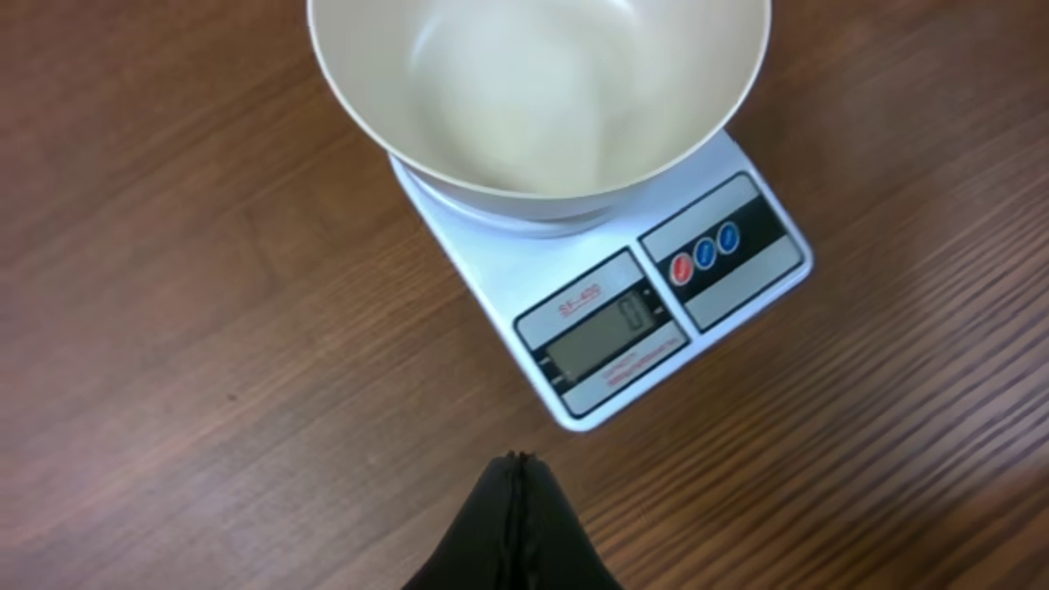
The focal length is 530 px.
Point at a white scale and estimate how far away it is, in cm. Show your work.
Location: (613, 297)
Endpoints: (480, 303), (728, 138)
Size in the image = sqrt((728 - 480)^2 + (303 - 138)^2) = 298 px
Actual size ≈ 15.0 cm
Distance = focal length * actual size / size in the image = 530 * 15.0 / 298 = 26.7 cm
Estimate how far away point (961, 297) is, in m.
0.279
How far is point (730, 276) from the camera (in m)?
0.260
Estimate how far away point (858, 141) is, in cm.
29.6
